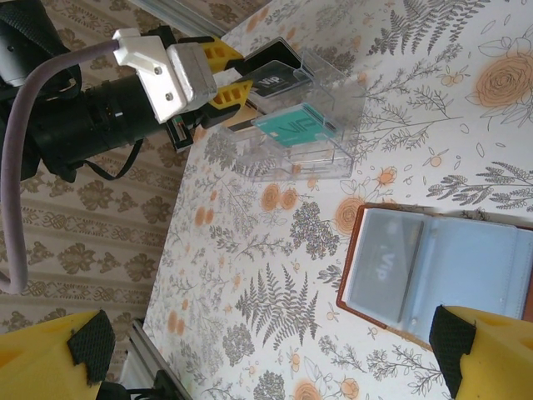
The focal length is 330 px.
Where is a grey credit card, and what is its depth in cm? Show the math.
Location: (391, 233)
Opposite edges: (370, 316), (396, 211)
Apparent size = √((396 - 370)² + (316 - 211)²) = 108 px
Real size ≈ 9.5 cm
Depth = focal length × real size / apparent size = 330 × 9.5 / 108 = 29.0 cm
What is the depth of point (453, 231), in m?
0.247
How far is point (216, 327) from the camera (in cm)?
48.6
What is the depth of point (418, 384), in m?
0.247
